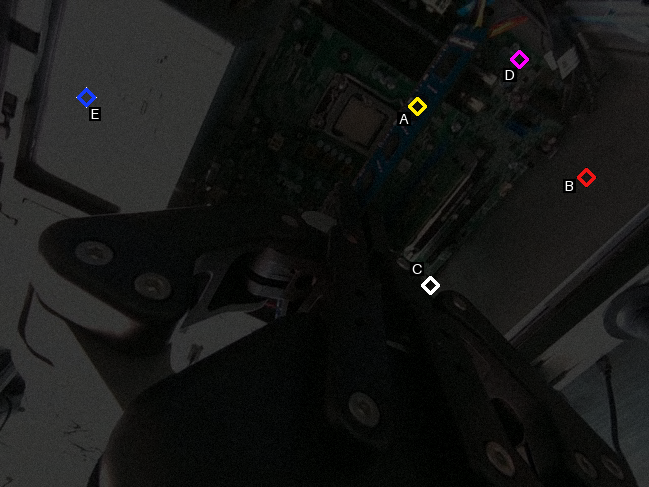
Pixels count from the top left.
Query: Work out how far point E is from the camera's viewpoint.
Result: 0.206 m
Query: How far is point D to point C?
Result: 0.226 m
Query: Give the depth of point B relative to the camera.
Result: 0.301 m
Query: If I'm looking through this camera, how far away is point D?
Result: 0.318 m
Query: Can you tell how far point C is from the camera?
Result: 0.429 m
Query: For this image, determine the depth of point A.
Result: 0.157 m
